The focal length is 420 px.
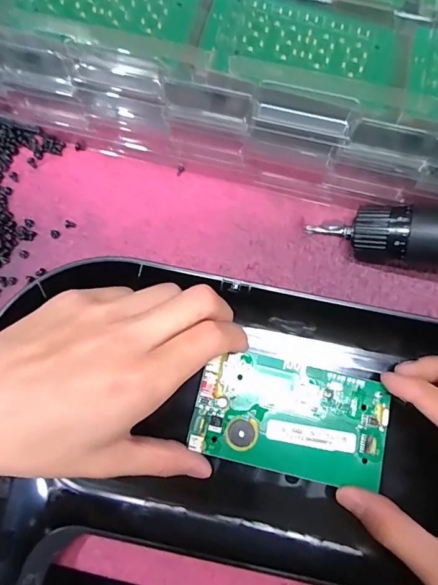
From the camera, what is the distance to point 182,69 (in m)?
0.23

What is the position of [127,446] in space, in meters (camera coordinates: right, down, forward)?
(-0.045, 0.076, 0.205)

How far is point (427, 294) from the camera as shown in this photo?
0.26 m

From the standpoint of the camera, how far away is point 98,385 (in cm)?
18.1

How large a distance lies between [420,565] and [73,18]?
13.23 inches

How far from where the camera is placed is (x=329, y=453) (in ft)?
0.76

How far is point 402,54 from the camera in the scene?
234 millimetres

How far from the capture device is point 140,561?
23.4 centimetres

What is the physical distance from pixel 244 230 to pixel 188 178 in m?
0.05

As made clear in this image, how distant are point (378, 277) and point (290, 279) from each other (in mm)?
57

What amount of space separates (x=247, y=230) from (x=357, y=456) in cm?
14.8

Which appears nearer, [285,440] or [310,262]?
[285,440]

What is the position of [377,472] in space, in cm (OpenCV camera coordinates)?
(8.7, 9.9, 22.8)

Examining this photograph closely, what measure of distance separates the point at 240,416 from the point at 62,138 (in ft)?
0.71

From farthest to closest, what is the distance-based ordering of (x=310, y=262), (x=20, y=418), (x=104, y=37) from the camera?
1. (x=310, y=262)
2. (x=104, y=37)
3. (x=20, y=418)

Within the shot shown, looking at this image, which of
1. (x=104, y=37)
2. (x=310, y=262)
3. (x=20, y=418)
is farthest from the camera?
(x=310, y=262)

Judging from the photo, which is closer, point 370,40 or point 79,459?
point 79,459

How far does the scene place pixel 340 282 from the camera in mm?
264

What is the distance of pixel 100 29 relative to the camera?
0.761ft

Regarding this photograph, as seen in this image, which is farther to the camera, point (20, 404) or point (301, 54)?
point (301, 54)

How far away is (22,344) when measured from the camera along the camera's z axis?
0.19m

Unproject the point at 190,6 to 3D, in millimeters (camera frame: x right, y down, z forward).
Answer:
(-16, -165, 241)

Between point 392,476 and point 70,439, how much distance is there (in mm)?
190
